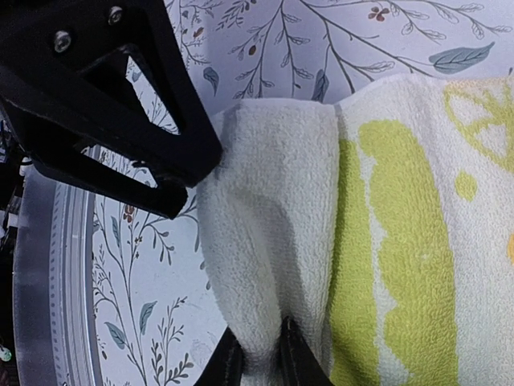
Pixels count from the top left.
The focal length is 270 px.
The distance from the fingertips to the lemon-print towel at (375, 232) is 2 in.
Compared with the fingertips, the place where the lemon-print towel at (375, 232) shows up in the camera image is higher.
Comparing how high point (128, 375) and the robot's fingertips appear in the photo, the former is lower.
